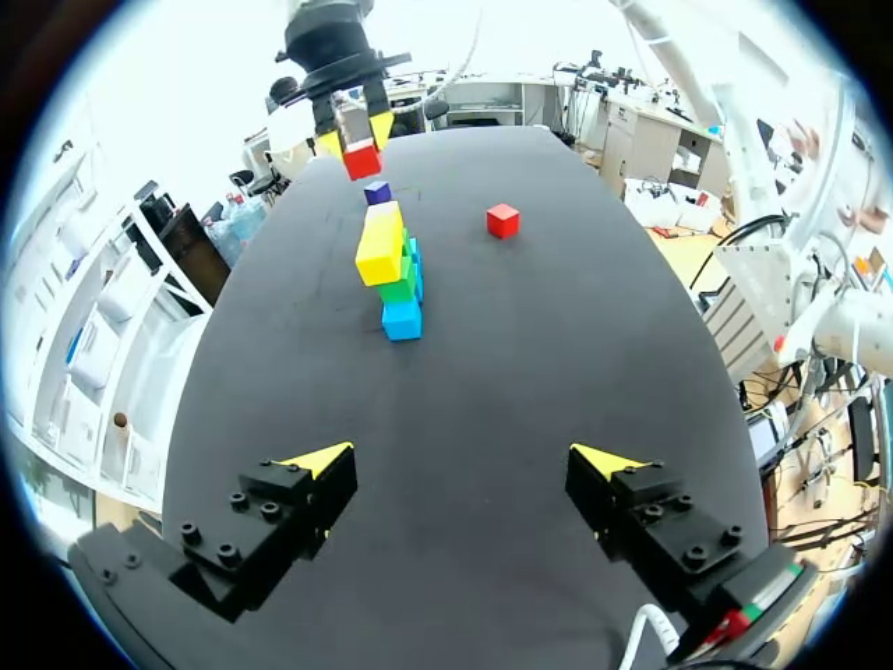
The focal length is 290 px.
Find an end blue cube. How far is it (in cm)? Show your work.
Location: (401, 317)
Edges: (382, 323), (422, 318)
Size in the image = √((422 - 382)² + (323 - 318)²) = 40 px
True size ≈ 3.7 cm
Distance from the camera = focal length · true size / size in the image = 290 · 3.7 / 40 = 26.8 cm
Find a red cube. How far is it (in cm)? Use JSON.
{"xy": [360, 154], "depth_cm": 21.5}
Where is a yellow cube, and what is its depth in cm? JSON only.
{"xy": [380, 250], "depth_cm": 22.7}
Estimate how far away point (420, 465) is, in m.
0.217
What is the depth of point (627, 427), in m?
0.216
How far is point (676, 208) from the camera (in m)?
1.457
